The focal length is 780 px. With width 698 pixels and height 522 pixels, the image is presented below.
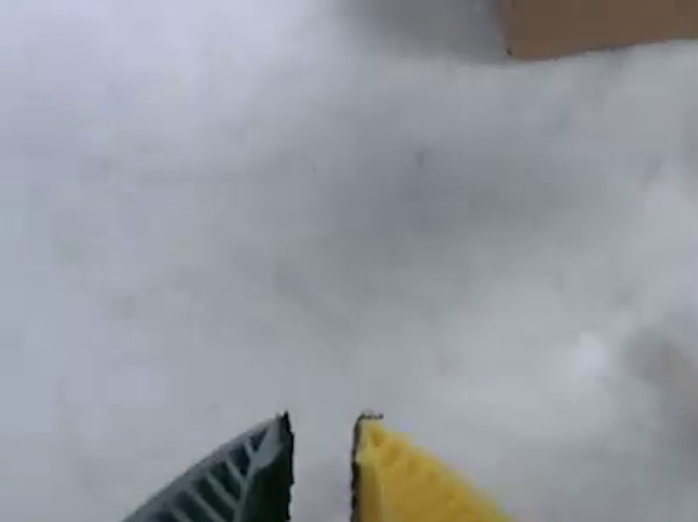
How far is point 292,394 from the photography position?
186 millimetres

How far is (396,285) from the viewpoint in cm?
18.9

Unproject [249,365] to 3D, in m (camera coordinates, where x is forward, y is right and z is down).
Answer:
(0.191, -0.025, 0.026)

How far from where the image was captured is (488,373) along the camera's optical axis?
0.579 feet

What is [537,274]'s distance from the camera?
0.182 m

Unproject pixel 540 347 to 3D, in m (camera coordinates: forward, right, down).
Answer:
(0.174, 0.043, 0.019)

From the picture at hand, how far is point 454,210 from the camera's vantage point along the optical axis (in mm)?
192

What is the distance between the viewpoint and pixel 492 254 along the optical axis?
0.610 feet

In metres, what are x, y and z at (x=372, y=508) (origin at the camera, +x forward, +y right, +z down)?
(0.128, 0.004, 0.041)

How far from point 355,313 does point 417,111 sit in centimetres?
5.5

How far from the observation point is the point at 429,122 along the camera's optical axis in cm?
20.2

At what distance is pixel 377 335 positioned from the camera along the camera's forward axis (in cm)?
18.6

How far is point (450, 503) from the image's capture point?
11.8 cm
